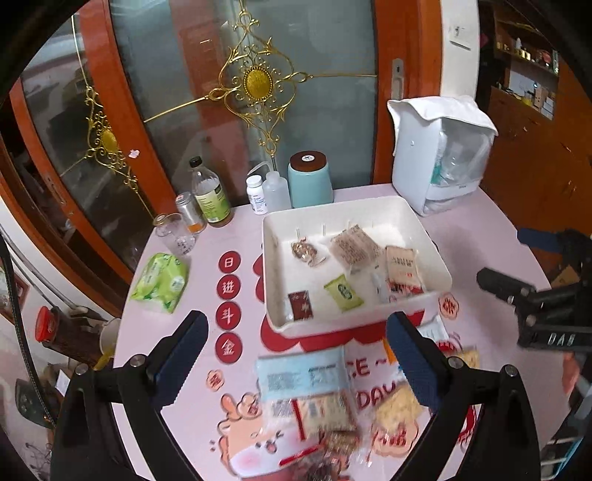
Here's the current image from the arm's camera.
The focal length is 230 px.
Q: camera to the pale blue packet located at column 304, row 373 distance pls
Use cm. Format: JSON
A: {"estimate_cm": 31.7}
